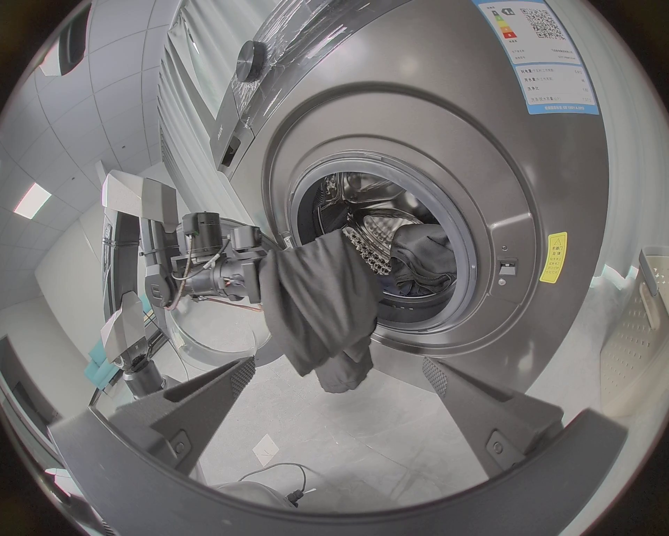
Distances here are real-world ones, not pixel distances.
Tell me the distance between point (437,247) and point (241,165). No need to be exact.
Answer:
Best guess: 16 inches.
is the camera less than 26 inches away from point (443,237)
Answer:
yes
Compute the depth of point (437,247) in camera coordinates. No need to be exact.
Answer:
Somewhere near 12 inches.
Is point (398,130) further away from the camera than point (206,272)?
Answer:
no
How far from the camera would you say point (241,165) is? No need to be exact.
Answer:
Somewhere near 12 inches.
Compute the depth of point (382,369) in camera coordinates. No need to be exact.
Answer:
Estimated at 21 inches.
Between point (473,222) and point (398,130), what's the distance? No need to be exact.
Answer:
4 inches or so.
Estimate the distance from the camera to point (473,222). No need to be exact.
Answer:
Somewhere near 6 inches.
